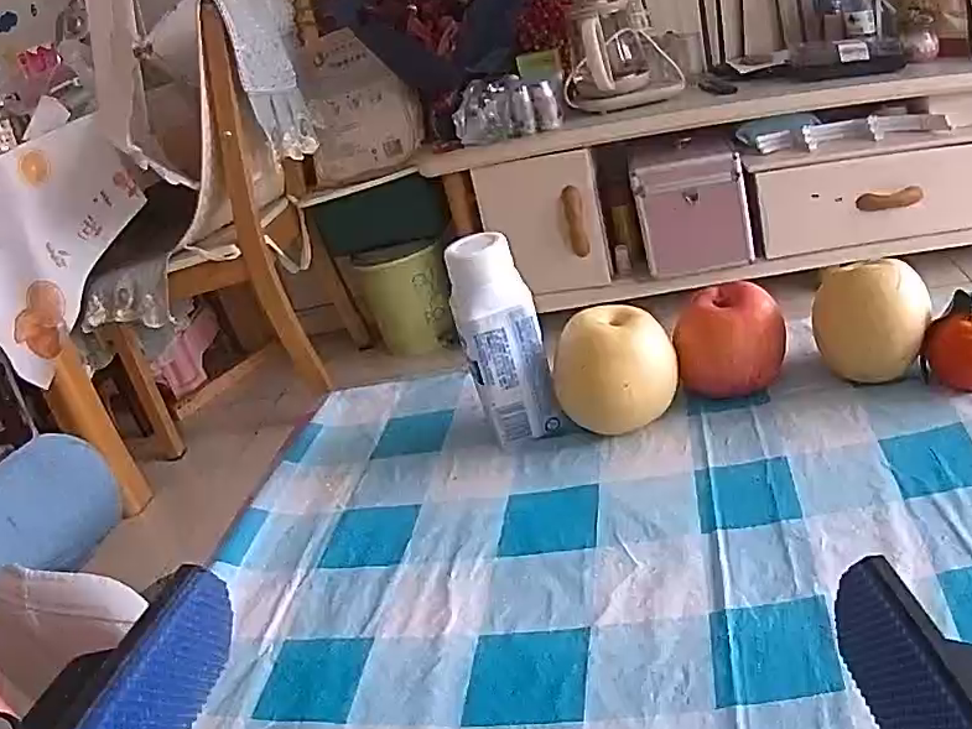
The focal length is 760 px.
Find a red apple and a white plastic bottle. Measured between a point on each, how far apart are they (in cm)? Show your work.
Red apple: pixel (728, 338), depth ~ 46.7 cm
White plastic bottle: pixel (499, 338), depth ~ 46.8 cm
Difference across the image ~ 14.3 cm
Depth difference = 46.8 - 46.7 = 0.1 cm
Total distance = sqrt(difference across the image**2 + depth difference**2) = sqrt(14.3**2 + 0.1**2) = 14.3 cm
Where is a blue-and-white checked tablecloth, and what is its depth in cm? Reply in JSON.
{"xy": [607, 728], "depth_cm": 29.4}
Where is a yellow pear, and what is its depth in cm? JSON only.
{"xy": [613, 369], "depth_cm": 45.7}
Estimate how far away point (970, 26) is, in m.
1.365
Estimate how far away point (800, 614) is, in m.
0.322
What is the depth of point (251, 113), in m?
1.298
